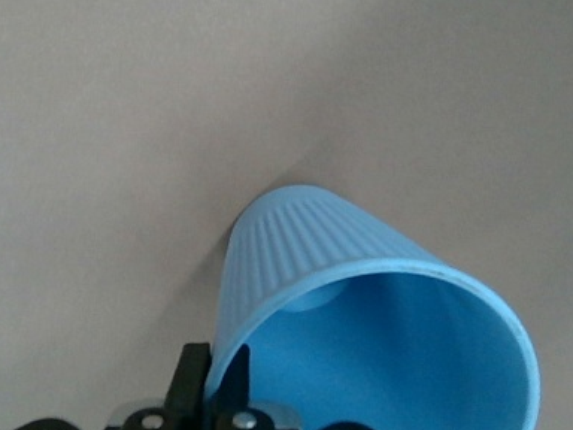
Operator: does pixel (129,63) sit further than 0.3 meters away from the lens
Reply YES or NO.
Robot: NO
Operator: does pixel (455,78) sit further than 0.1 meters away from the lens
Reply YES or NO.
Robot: YES
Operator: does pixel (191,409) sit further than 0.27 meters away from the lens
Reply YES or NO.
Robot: NO
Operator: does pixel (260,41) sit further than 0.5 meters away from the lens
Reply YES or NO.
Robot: NO
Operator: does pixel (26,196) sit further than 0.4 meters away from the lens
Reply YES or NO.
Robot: NO
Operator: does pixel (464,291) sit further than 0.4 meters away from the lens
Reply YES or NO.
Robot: NO
